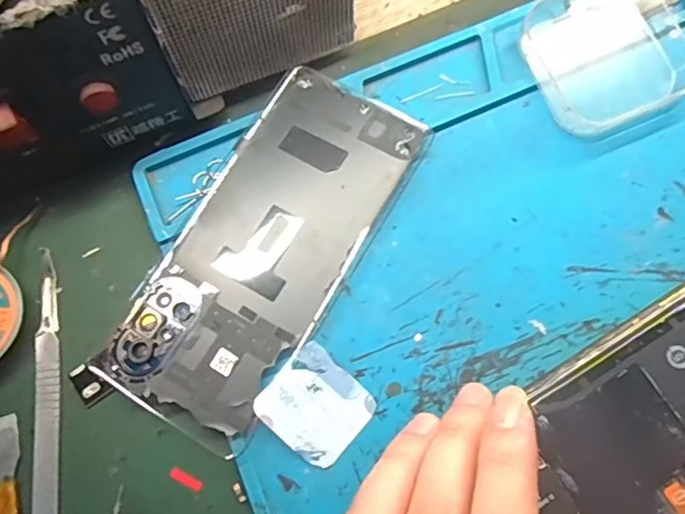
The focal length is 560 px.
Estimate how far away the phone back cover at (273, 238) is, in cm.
22.6
